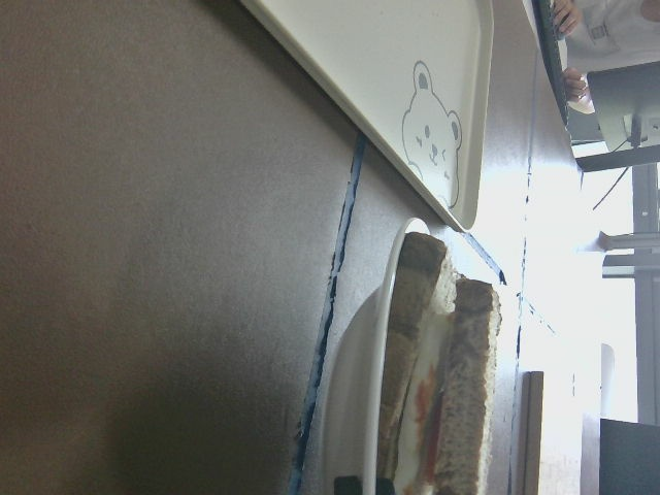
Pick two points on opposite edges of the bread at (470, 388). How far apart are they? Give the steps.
True span ~ 1.7 cm
Edge pixels: (444, 386), (493, 390)
Span in pixels = sqrt((493 - 444)**2 + (390 - 386)**2) = 49 px
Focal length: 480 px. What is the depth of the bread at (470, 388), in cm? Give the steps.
Distance = focal length * true span / span in pixels = 480 * 1.7 / 49 = 16.7 cm
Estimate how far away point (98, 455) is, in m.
0.155
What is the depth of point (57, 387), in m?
0.146
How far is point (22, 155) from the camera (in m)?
0.141
